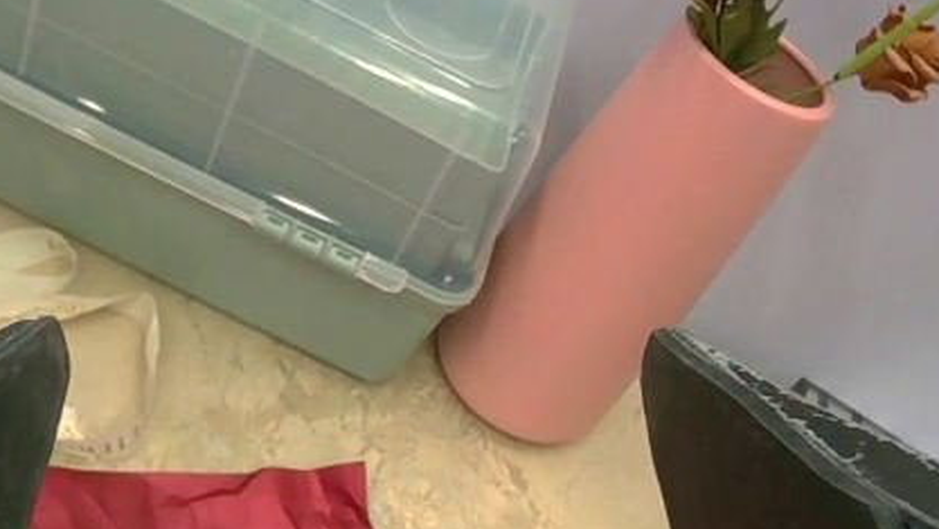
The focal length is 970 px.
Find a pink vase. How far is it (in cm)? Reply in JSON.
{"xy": [615, 246], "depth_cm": 51.5}
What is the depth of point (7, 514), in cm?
12.5
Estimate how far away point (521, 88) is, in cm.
49.9
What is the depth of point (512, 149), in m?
0.475
